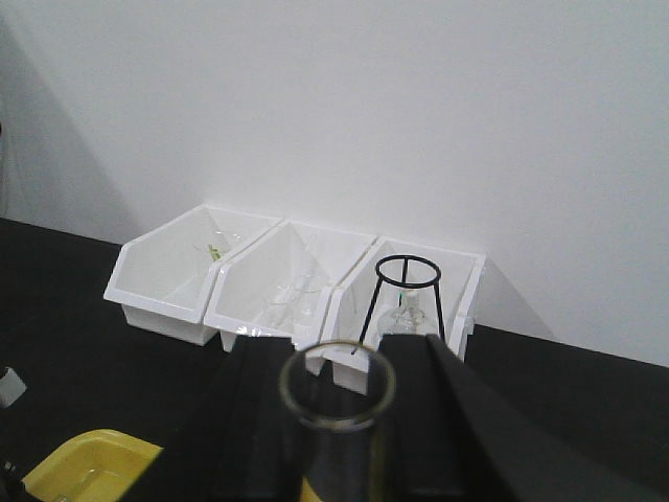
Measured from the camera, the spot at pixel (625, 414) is 599 millimeters away.
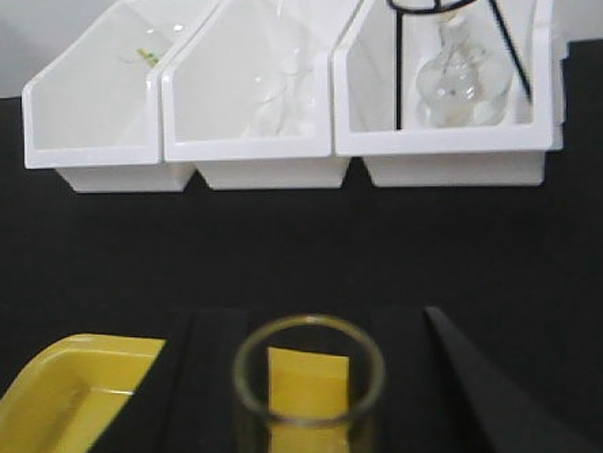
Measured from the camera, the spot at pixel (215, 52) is 622 millimeters away.
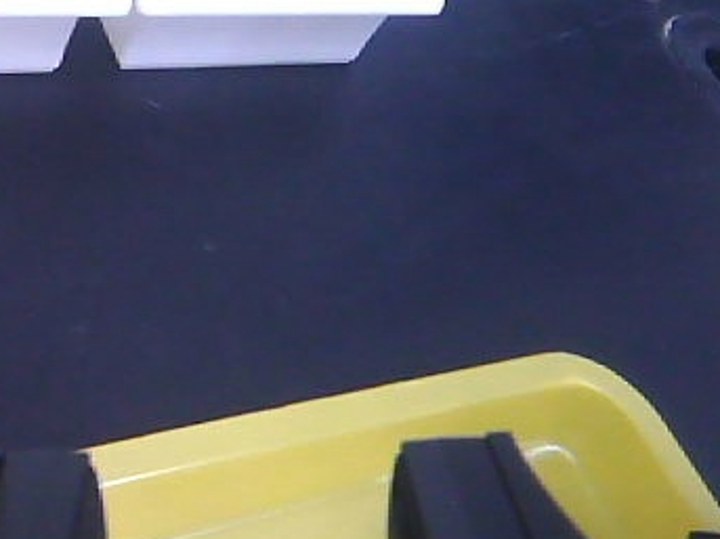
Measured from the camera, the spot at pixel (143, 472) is 312 millimeters away.
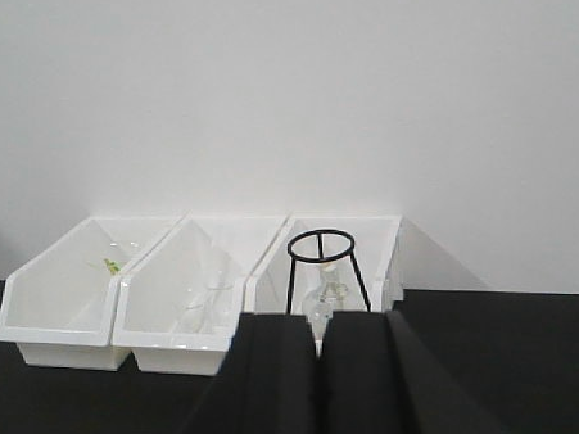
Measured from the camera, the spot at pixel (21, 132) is 949 millimeters away.
